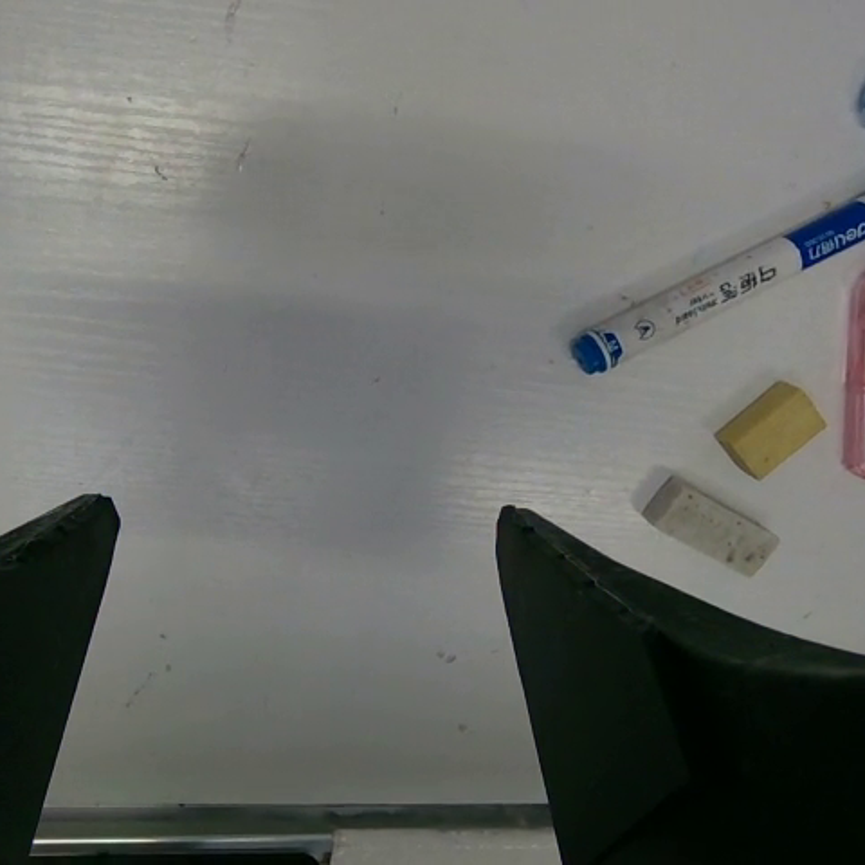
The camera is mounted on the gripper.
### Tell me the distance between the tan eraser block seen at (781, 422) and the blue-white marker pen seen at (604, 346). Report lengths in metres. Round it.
0.08 metres

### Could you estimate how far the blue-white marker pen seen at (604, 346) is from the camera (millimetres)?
244 millimetres

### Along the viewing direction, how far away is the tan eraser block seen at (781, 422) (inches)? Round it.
10 inches

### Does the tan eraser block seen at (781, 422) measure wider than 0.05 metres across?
no

